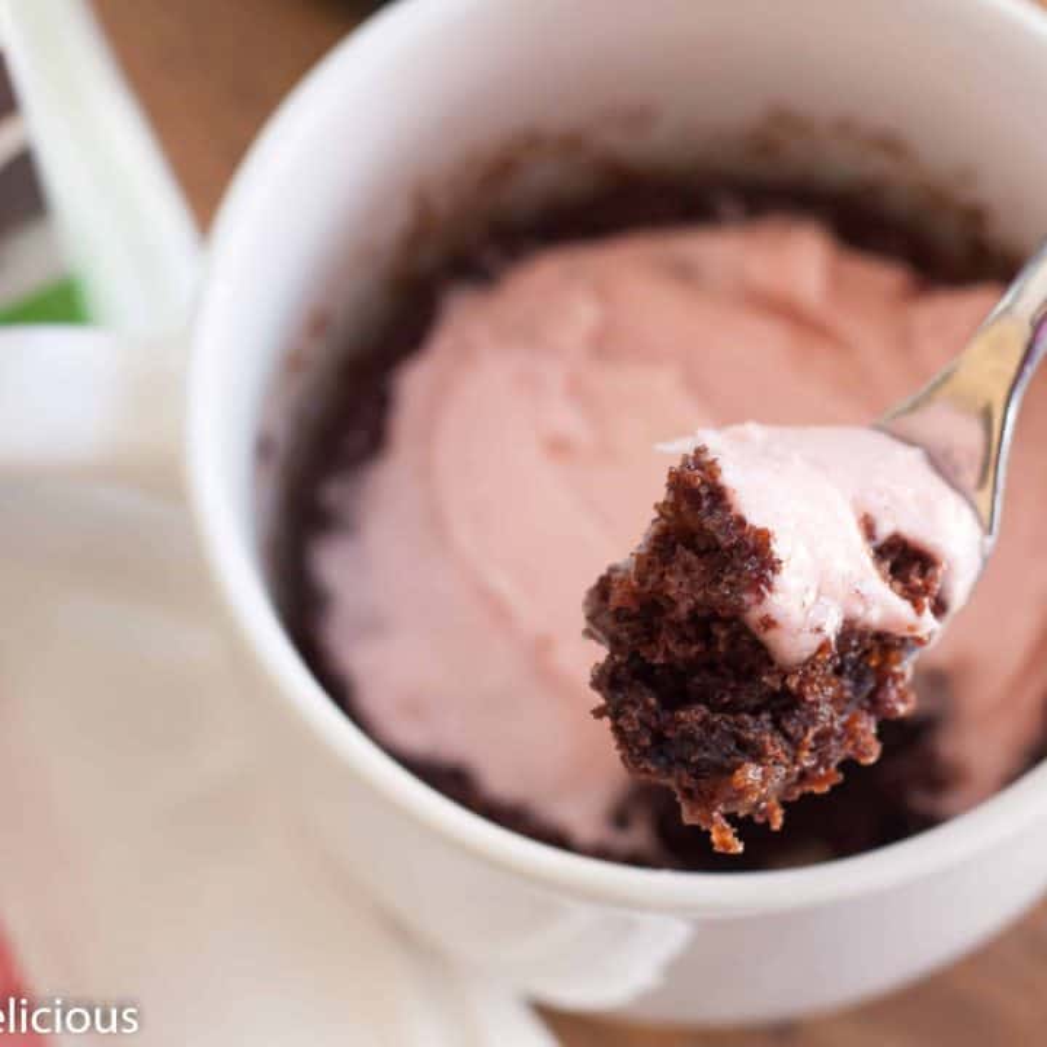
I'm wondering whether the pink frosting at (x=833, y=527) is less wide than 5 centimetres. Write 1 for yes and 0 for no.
1
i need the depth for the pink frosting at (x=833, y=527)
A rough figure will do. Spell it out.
twenty centimetres
